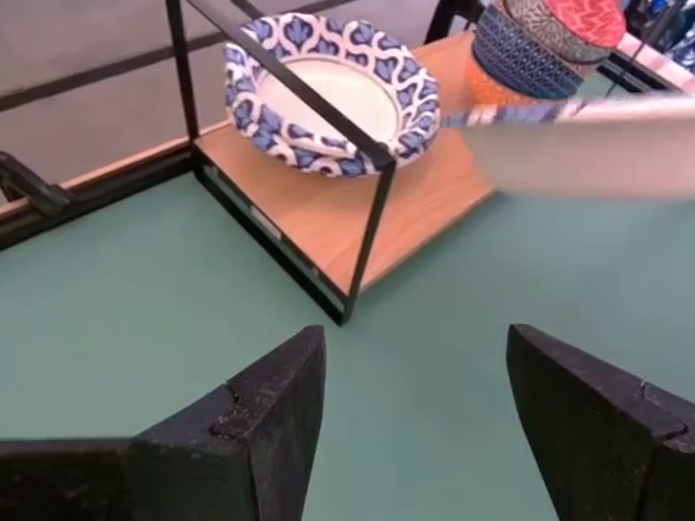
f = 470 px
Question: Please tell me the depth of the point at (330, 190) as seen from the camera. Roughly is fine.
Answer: I'd estimate 41 centimeters.

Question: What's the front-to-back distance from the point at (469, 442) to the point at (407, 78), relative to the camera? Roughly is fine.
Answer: I'd say 9 centimeters.

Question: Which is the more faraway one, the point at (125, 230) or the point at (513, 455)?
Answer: Farther: the point at (125, 230)

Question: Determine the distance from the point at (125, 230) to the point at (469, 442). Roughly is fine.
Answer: Straight line: 33 centimeters.

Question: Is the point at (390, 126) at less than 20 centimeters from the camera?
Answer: nope

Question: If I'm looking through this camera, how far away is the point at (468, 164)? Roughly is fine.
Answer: It's 45 centimeters away.

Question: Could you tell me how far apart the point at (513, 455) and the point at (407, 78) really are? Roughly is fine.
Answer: Roughly 34 centimeters in a straight line.

